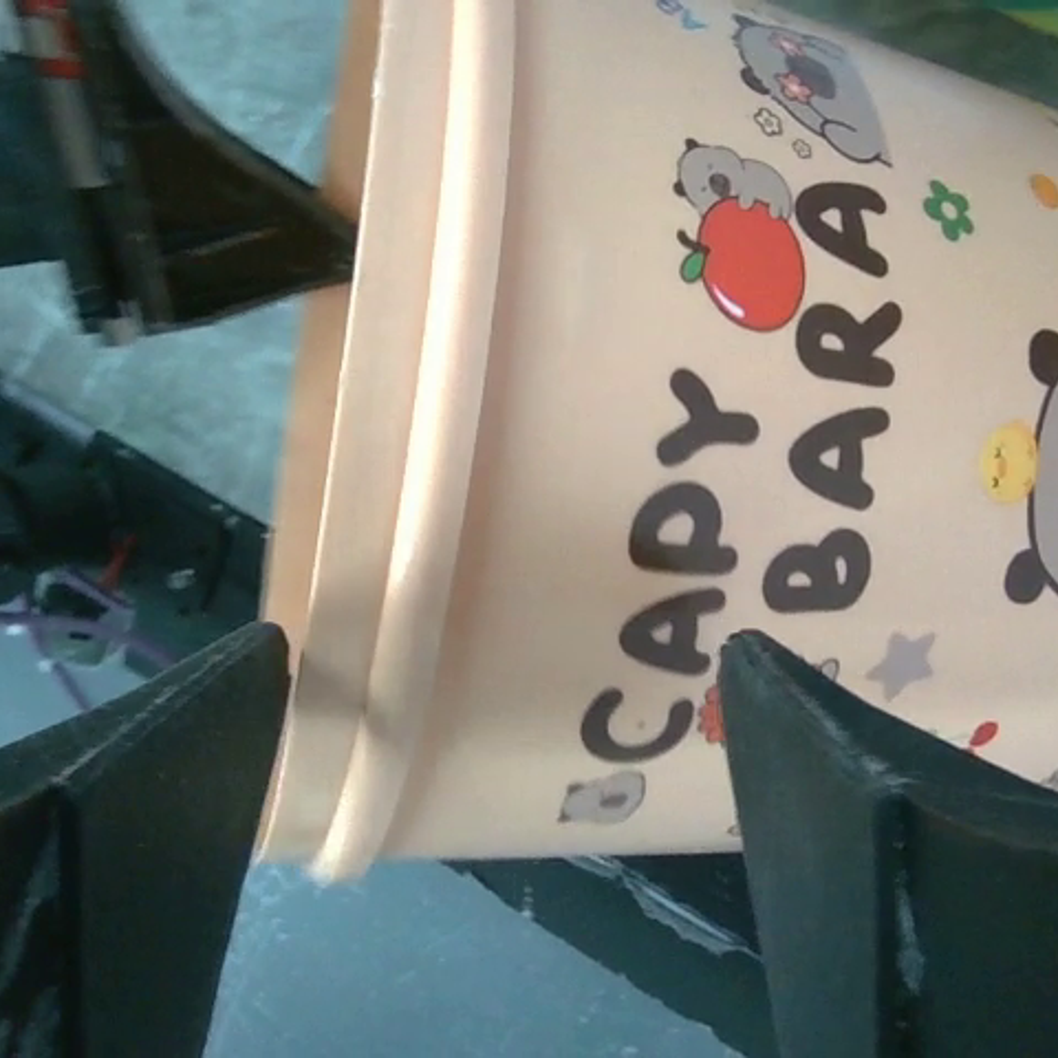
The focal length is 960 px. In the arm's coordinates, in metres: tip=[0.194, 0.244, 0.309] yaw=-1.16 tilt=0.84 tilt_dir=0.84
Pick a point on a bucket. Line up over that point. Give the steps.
Bucket: at (807, 353)
Where the gripper would land: (505, 644)
Offset right in the picture ≈ 0.041 m
Offset up in the picture ≈ 0.045 m
Picture right, in the arm's axes = (cos(yaw), sin(yaw)) = (cos(-1.16), sin(-1.16)) = (0.399, -0.917)
Picture up, in the arm's axes = (-sin(yaw), cos(yaw)) = (0.917, 0.399)
Move = offset right × picture right + offset up × picture up = 0.041 × (0.399, -0.917) + 0.045 × (0.917, 0.399) = (0.058, -0.020) m
New position = tip + move = (0.194, 0.244) + (0.058, -0.020) = (0.252, 0.224) m
Distance to move = √(0.058² + (-0.020)²) = 0.061 m
Already lined up (within 0.02 m)? 0.061 ≥ 0.02, so no
